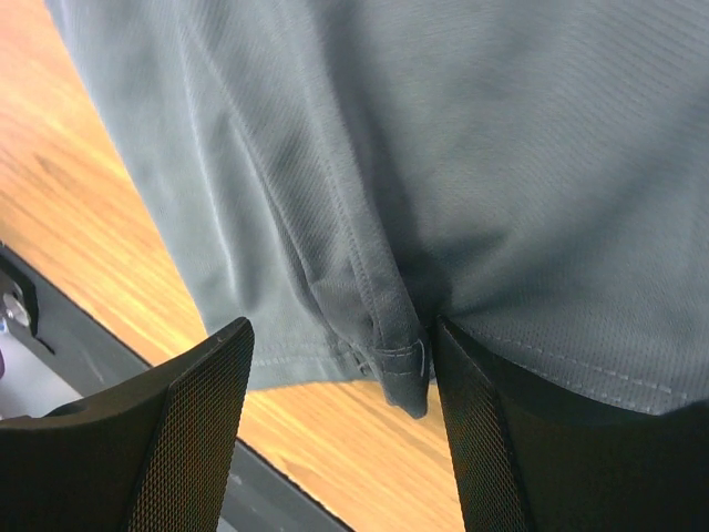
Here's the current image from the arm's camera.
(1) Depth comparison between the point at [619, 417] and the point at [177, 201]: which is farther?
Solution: The point at [177, 201].
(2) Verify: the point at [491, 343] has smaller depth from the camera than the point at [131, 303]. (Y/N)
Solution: Y.
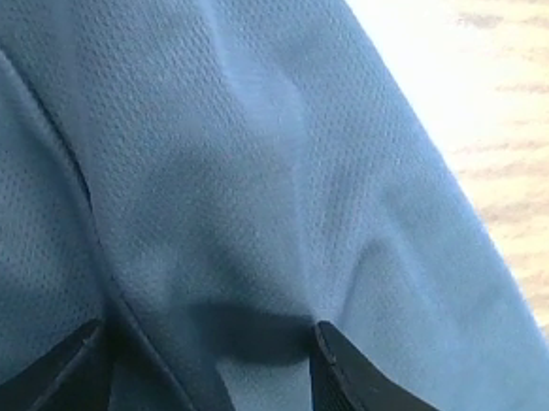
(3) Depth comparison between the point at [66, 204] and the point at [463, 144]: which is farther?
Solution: The point at [463, 144].
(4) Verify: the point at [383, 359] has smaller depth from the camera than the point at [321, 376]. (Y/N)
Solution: N.
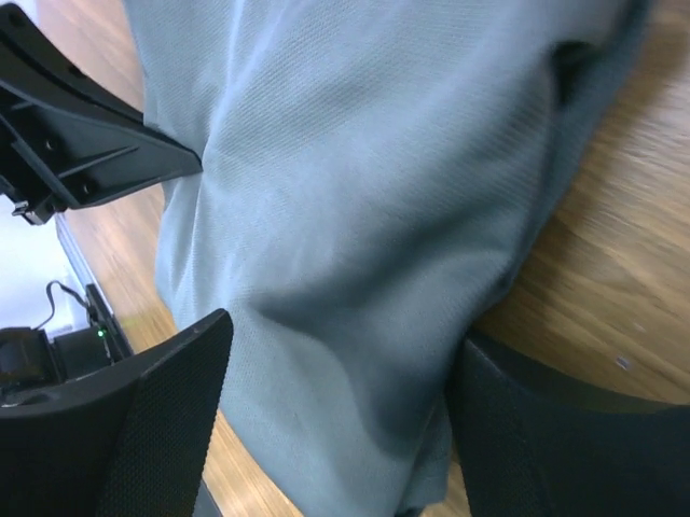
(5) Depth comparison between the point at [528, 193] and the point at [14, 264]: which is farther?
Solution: The point at [14, 264].
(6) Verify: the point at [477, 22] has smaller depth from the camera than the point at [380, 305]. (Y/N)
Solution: Y.
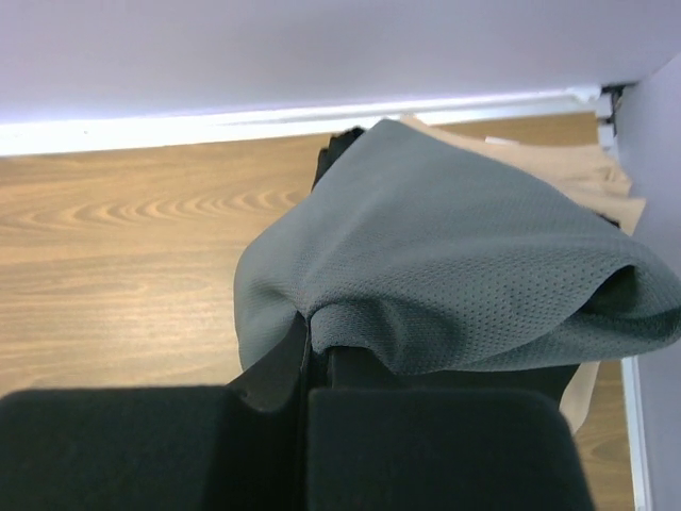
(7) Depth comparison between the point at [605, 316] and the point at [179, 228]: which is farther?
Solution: The point at [179, 228].
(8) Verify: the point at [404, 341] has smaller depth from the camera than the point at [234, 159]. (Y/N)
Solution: Y.
